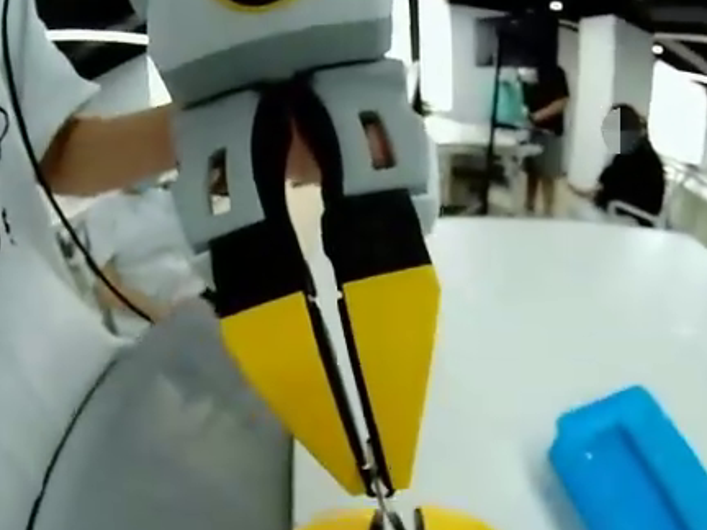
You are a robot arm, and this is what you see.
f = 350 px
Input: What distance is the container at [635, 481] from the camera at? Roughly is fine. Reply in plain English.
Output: The camera is separated from the container at [635, 481] by 0.20 m.
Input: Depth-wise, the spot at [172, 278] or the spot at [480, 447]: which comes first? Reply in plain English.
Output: Looking at the spot at [172, 278] and the spot at [480, 447], what sits nearer the lens is the spot at [480, 447].
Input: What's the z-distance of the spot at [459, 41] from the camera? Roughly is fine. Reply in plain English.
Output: The camera is separated from the spot at [459, 41] by 3.20 m.
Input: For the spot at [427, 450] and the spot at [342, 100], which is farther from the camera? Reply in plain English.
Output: From the camera's viewpoint, the farther of the spot at [427, 450] and the spot at [342, 100] is the spot at [427, 450].
